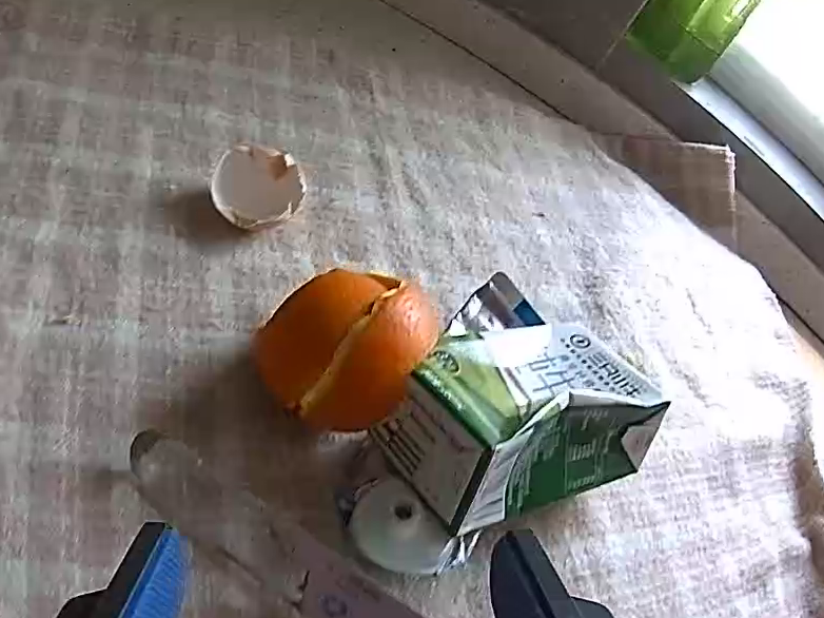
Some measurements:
Judged by actual dimensions rather than image size, the smaller of the orange peel and the white cap at (401, 526) is the white cap.
For the long flat plastic tube to get to the crushed green carton at (527, 427), it must be dragged across the image to the right.
In this picture, the crushed green carton at (527, 427) is positioned, with respect to the white cap at (401, 526), to the right.
Which way the orange peel moves to reach the crushed green carton at (527, 427), left or right in the image: right.
to get centred horizontally in the frame, the eggshell needs to go right.
the on-screen vertical direction for getting the eggshell to the white cap at (401, 526) is down
